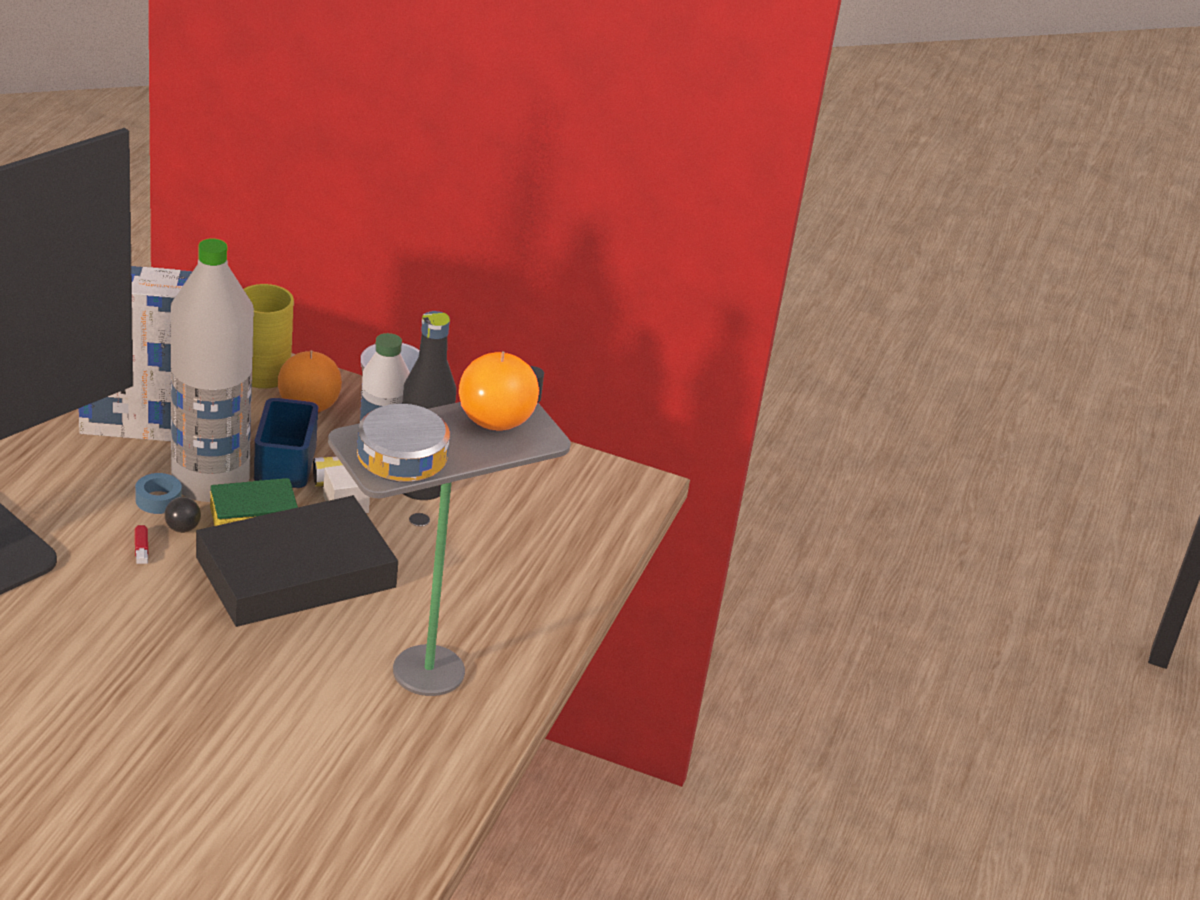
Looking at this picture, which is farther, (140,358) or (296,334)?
(296,334)

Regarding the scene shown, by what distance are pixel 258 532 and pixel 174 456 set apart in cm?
15.9

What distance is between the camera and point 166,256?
117.91 inches

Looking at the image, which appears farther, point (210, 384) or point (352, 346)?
point (352, 346)

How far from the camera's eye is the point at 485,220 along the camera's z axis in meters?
2.768

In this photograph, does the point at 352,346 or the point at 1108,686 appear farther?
the point at 1108,686

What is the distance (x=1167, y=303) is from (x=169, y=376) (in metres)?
2.783

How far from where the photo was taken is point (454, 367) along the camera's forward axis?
291.6 cm

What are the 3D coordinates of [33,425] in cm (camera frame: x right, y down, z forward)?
(-60.4, -2.6, 222.5)

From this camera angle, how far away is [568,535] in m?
2.393

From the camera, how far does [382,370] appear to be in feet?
7.867

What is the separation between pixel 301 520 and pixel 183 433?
0.167 meters

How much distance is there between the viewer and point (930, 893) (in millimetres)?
3071

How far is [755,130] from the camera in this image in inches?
100.73

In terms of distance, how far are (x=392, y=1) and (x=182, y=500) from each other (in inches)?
29.10

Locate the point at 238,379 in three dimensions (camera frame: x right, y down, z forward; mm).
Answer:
(-396, -77, 2285)

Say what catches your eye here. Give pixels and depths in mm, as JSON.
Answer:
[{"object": "box", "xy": [295, 560], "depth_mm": 2239}]

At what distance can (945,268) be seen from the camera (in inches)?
179.81
